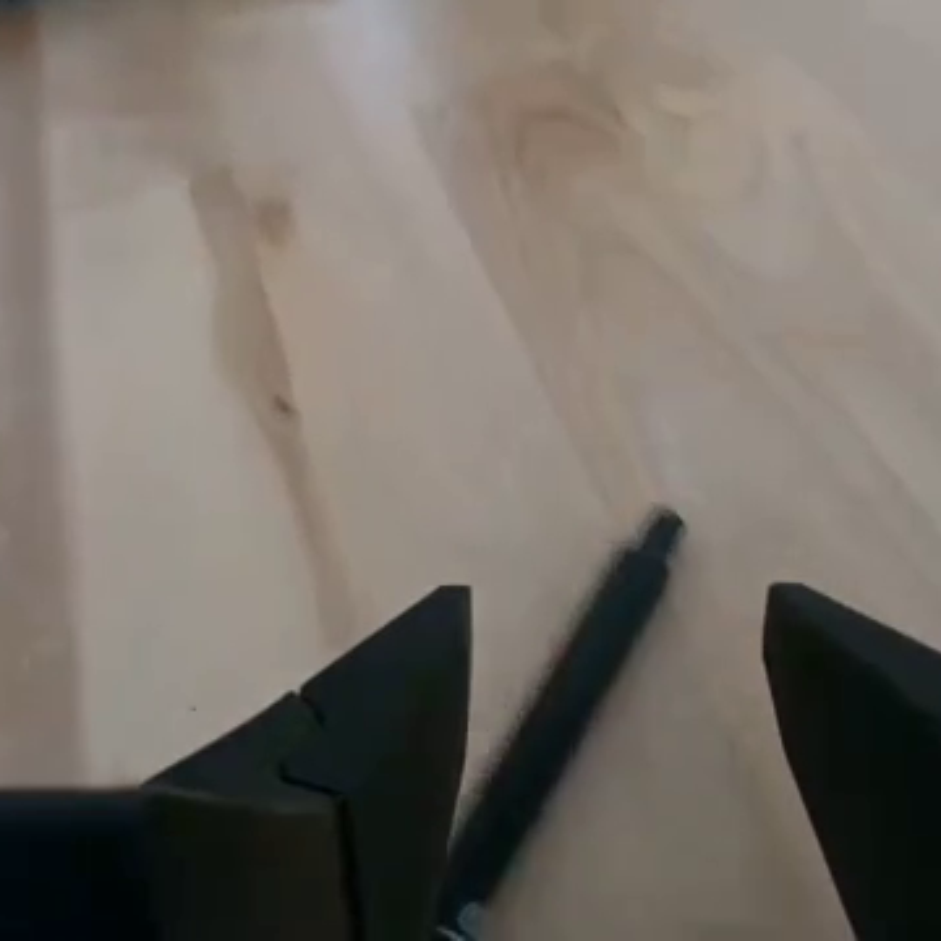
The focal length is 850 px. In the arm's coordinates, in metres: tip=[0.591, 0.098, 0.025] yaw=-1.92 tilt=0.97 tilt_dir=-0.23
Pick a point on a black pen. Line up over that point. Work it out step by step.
Black pen: pixel (558, 691)
Spot straight below the gripper: (628, 683)
Offset right in the image ≈ -0.010 m
Offset up in the image ≈ -0.001 m
Image right, in the arm's axes = (cos(yaw), sin(yaw)) = (cos(-1.92), sin(-1.92)) = (-0.342, -0.940)
Image up, in the arm's axes = (-sin(yaw), cos(yaw)) = (0.940, -0.342)
Move = offset right · image right + offset up · image up = -0.010 · (-0.342, -0.940) + (-0.001) · (0.940, -0.342) = (0.002, 0.010) m
Goal = tip + move = (0.591, 0.098) + (0.002, 0.010) = (0.593, 0.108) m
Distance to move = √(0.002² + 0.010²) = 0.010 m
Lined up to begin with (within 0.02 m)? 0.010 < 0.02, so yes
